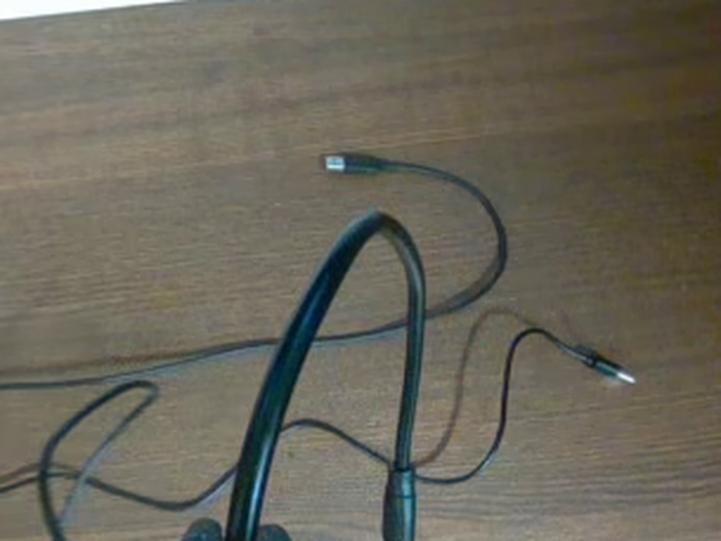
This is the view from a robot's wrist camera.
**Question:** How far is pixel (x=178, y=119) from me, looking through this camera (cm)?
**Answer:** About 56.3 centimeters from the camera.

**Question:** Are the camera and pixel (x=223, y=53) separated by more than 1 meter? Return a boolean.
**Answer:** false

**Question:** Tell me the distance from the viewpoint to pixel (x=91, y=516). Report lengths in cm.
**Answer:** Pixel (x=91, y=516) sits about 46.5 centimeters away.

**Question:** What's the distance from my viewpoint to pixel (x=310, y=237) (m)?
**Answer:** Close to 0.549 meters.

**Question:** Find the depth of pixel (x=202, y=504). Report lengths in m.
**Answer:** Its depth is about 0.479 meters.

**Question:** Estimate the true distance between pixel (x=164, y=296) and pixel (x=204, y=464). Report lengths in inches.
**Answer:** Just about 4.6 inches.

